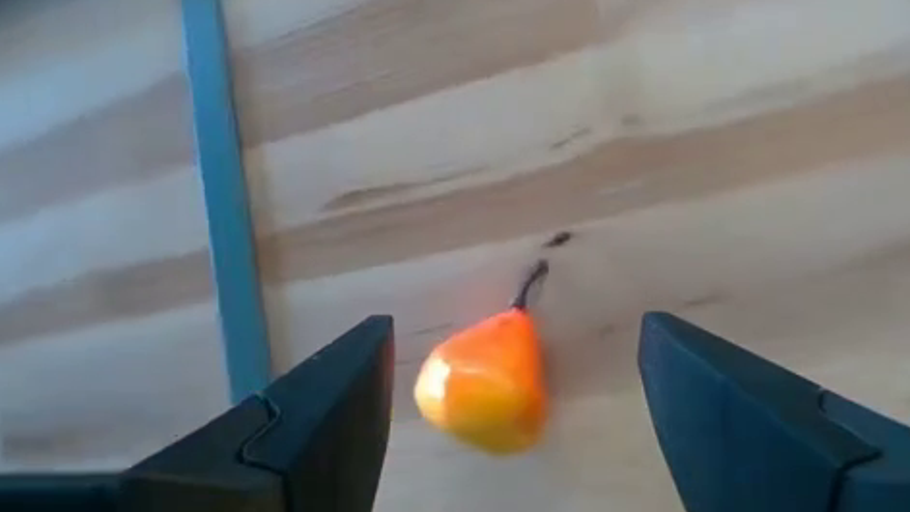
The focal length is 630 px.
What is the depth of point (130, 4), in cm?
20.8
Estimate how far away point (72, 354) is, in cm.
20.6
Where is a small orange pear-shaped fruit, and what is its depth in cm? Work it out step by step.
Pixel: (485, 377)
Edge pixels: (427, 357), (543, 357)
Size in the image = 543 - 427 = 116 px
Physical size ~ 2.7 cm
Distance = focal length * physical size / size in the image = 630 * 2.7 / 116 = 14.7 cm
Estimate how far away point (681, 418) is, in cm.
8.9
